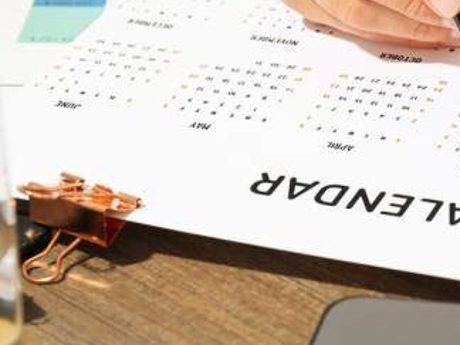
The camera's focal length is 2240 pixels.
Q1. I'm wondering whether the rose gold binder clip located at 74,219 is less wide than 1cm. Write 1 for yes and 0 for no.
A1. 0

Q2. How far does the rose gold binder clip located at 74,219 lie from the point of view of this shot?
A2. About 63.8cm.

